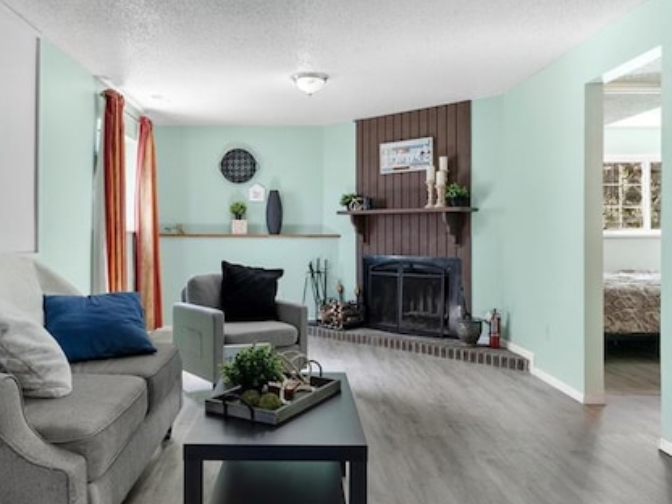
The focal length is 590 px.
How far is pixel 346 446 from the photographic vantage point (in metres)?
1.81

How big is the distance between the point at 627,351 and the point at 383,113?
131 inches

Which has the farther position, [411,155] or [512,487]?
[411,155]

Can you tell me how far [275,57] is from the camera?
4.27 m

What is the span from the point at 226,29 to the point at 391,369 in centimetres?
291

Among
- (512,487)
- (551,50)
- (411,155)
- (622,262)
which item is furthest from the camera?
(622,262)

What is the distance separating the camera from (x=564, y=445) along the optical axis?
3.20m

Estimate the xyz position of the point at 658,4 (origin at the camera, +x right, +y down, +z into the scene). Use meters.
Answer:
(1.71, -1.32, 3.27)

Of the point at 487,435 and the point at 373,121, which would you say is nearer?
the point at 487,435

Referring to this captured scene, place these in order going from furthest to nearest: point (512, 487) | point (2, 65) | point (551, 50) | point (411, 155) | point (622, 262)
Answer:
point (622, 262)
point (411, 155)
point (551, 50)
point (2, 65)
point (512, 487)

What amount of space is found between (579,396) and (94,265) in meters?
3.68

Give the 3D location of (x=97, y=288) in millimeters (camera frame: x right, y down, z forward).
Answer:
(-1872, 285, 4543)

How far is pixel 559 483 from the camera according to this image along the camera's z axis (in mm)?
2690

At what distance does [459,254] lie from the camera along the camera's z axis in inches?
232

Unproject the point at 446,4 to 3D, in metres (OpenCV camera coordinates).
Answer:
(0.61, -1.37, 3.32)

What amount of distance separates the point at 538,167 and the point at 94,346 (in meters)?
3.57

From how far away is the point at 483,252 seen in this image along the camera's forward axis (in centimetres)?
574

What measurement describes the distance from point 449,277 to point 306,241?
1.75m

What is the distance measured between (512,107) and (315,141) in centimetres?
242

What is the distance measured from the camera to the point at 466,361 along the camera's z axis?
17.4 ft

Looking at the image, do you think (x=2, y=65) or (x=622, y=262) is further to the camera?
(x=622, y=262)

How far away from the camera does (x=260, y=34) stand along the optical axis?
3.79 meters

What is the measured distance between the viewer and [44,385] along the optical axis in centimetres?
207
